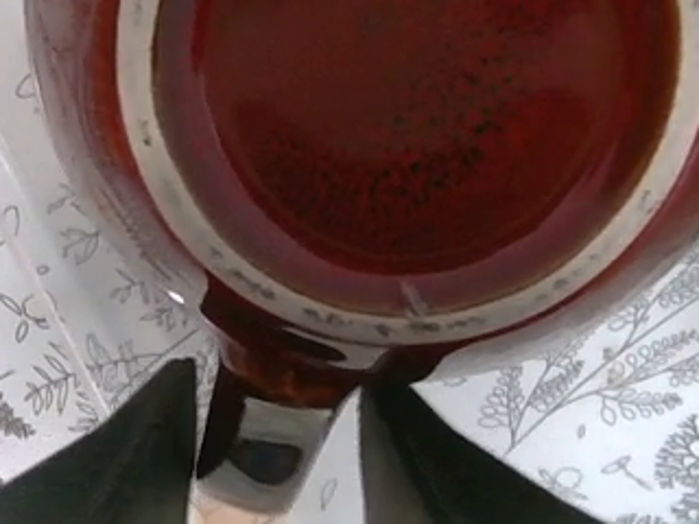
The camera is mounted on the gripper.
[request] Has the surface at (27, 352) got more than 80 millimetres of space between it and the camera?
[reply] yes
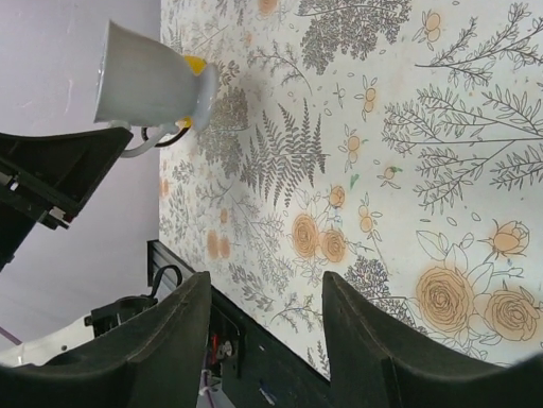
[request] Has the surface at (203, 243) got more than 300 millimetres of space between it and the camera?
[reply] yes
